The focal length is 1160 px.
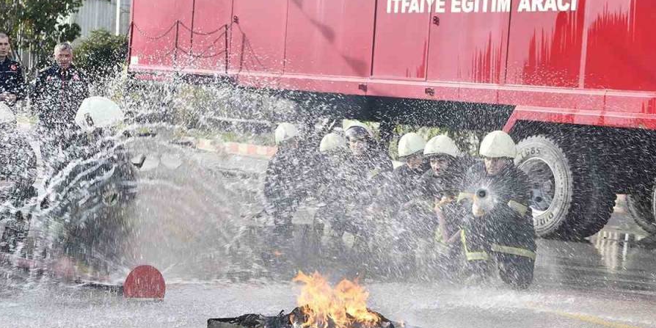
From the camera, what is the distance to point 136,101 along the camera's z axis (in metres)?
17.6

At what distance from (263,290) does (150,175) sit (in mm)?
5703

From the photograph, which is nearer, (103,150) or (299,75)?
(103,150)

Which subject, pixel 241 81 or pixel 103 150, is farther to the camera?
pixel 241 81

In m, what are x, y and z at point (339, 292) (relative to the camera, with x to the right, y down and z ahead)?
(0.06, 0.67, 5.99)

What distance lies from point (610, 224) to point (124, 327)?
9202 millimetres

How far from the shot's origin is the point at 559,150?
11.9m

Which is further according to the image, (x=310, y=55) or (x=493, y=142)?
(x=310, y=55)

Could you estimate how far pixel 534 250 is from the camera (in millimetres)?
8835

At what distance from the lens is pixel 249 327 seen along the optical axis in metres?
5.83

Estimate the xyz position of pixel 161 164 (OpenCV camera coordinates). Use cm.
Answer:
(-215, 1, 1490)

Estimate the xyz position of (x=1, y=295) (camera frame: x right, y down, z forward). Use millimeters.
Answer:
(-2053, 827, 7218)

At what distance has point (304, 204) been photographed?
37.0 feet

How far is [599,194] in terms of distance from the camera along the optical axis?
11.8m

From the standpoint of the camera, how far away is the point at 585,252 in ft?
37.4

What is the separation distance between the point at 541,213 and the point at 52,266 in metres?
6.04

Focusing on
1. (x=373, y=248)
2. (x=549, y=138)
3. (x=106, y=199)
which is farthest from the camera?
(x=549, y=138)

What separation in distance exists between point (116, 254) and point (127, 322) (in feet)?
7.26

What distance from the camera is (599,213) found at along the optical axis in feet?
38.7

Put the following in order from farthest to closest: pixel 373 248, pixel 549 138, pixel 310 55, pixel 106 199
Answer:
pixel 310 55 > pixel 549 138 > pixel 373 248 > pixel 106 199

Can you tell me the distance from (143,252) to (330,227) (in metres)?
1.96

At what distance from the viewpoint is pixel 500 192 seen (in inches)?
353

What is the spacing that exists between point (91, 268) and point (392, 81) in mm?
6498
